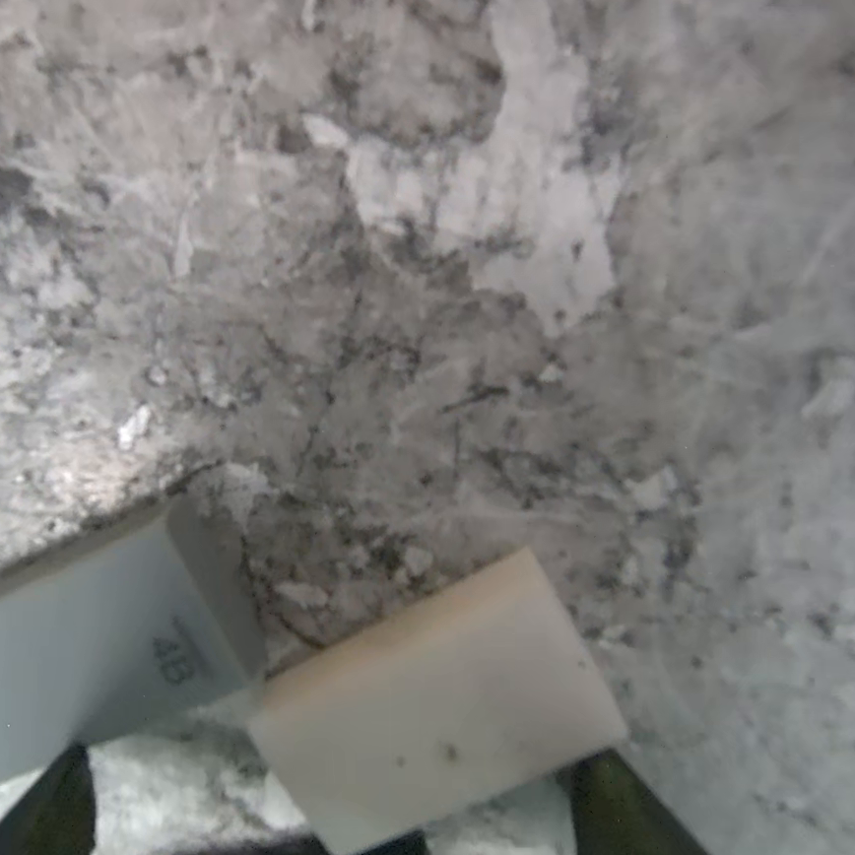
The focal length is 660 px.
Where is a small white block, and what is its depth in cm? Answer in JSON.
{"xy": [459, 697], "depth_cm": 8.5}
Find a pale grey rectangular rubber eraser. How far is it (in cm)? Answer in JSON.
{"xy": [98, 640], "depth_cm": 8.8}
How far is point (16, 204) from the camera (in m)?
0.083
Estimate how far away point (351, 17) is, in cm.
7.4
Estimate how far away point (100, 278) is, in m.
0.085
